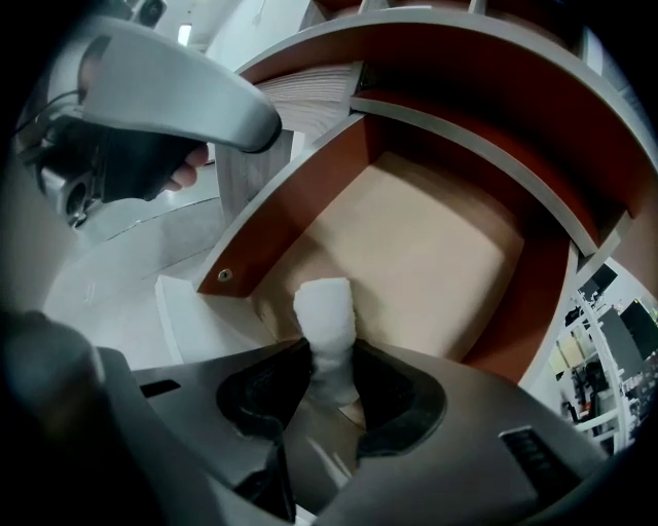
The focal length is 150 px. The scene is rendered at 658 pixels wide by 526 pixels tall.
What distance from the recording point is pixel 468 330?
90mm

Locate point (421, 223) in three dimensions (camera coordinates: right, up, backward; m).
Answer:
(0.076, 0.035, -0.119)

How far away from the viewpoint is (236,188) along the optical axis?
561 millimetres

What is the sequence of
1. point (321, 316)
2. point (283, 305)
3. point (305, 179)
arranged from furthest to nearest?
point (283, 305) → point (305, 179) → point (321, 316)

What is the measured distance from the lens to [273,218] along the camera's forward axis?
0.11 m

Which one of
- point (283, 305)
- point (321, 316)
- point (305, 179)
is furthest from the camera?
point (283, 305)

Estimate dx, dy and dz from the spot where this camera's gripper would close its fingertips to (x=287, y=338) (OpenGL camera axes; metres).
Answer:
(-0.033, -0.014, -0.022)

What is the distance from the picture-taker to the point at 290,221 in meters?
0.12

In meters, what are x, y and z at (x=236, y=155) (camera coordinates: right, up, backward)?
(-0.362, 0.415, -0.468)

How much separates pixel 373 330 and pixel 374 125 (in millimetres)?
176

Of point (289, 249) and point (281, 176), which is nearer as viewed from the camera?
point (281, 176)

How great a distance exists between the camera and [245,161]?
1.674 feet

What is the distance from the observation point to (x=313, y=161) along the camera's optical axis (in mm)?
100

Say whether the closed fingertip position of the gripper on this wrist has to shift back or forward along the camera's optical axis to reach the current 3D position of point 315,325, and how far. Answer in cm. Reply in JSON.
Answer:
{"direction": "back", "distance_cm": 2.3}

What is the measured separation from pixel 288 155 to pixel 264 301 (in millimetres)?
745

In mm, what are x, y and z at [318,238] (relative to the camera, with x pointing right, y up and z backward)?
(-12, 23, -140)

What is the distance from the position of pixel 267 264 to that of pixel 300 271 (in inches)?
1.25

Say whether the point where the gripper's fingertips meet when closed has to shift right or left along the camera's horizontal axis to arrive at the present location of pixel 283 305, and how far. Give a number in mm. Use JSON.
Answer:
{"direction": "left", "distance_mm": 37}

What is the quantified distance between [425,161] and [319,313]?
6.97 inches

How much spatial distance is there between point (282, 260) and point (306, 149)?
0.10 m

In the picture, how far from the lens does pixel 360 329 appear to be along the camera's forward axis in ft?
0.38

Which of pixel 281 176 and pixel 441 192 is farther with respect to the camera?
pixel 441 192

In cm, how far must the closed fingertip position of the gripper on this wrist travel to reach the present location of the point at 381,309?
4.9

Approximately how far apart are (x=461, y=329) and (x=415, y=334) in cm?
3.6

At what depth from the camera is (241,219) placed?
0.314 feet

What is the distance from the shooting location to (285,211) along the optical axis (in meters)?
0.11
